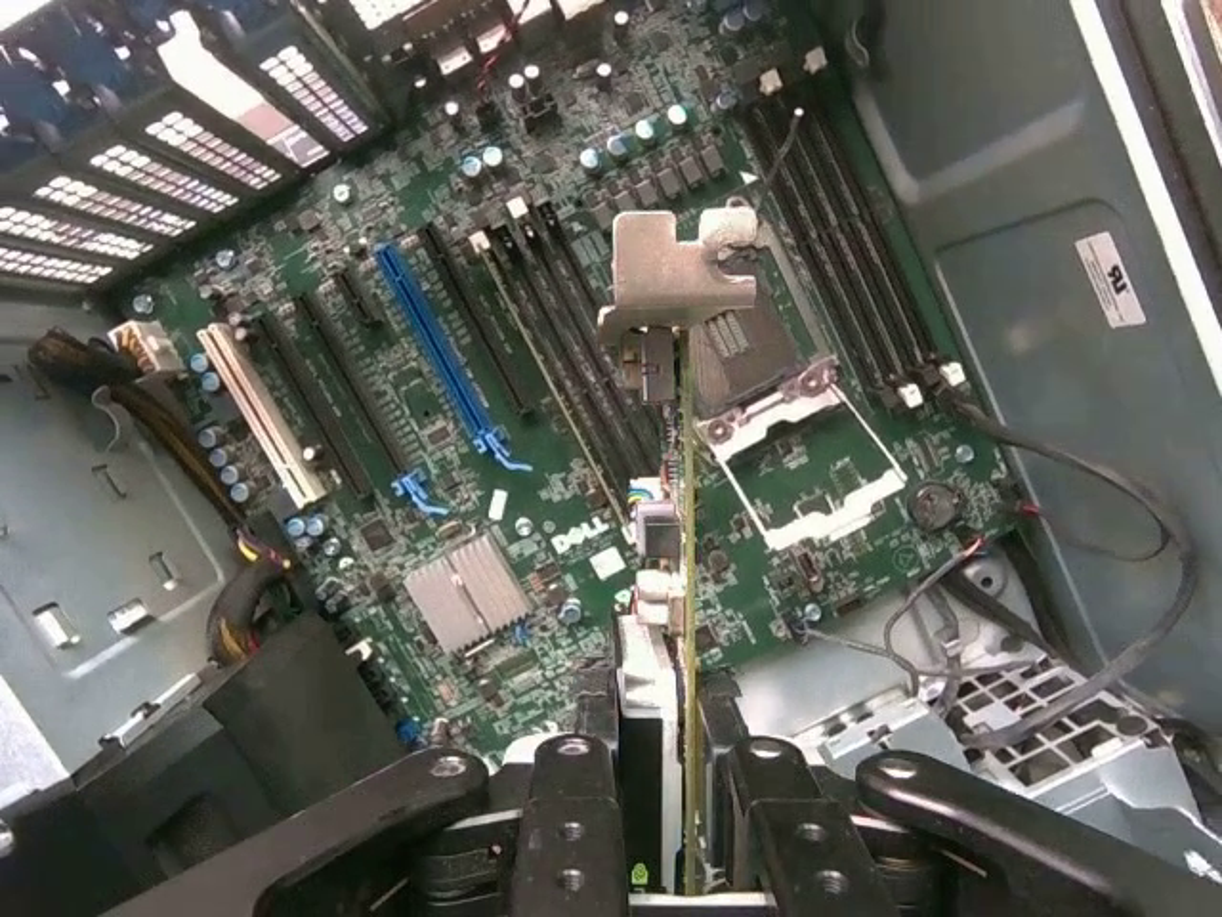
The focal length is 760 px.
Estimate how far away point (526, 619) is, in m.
0.349
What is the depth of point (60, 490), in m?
0.254
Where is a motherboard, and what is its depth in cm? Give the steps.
Pixel: (409, 396)
Endpoints: (429, 94), (760, 658)
Size in the image = sqrt((760 - 429)^2 + (658 - 94)^2) = 654 px
Actual size: about 29.2 cm
Distance = focal length * actual size / size in the image = 760 * 29.2 / 654 = 33.9 cm
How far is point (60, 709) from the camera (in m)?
0.211
